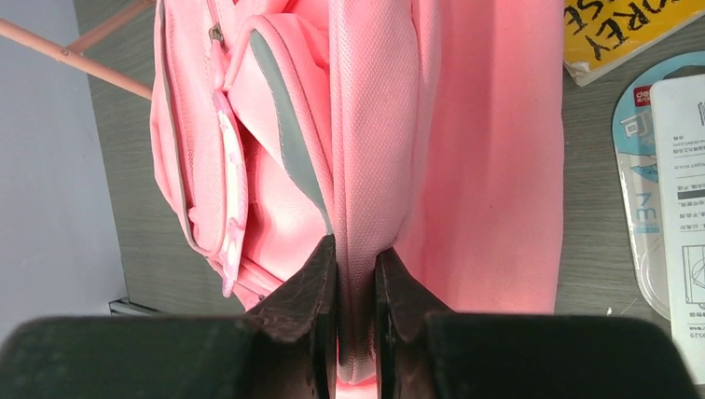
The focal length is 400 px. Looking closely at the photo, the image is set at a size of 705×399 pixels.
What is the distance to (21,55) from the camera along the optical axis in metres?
0.683

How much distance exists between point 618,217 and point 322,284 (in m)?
0.248

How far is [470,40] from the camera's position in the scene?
15.6 cm

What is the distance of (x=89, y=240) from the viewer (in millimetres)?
764

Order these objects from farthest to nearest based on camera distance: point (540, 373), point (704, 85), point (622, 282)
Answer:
point (622, 282) > point (704, 85) > point (540, 373)

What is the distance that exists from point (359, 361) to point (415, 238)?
0.158 ft

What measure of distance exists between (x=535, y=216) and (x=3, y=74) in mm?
834

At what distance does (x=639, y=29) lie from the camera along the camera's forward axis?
23.5 cm

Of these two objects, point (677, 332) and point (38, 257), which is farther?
point (38, 257)

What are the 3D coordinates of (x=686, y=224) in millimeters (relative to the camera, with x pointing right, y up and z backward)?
(185, -14, -214)

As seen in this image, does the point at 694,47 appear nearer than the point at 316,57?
No

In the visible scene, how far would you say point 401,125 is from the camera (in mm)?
117

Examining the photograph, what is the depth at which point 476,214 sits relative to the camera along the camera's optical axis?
16.6 cm

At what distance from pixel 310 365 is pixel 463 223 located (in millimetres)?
117

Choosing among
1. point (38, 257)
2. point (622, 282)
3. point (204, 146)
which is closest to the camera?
point (622, 282)

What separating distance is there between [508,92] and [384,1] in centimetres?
7.7

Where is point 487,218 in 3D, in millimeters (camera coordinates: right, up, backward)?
(57, -8, -167)

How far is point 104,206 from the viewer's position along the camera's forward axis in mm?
785

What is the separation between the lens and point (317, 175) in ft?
0.427

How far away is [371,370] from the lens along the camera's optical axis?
124 mm

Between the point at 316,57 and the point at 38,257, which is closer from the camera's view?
the point at 316,57

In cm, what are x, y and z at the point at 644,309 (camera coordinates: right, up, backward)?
(19.7, -7.4, -26.2)
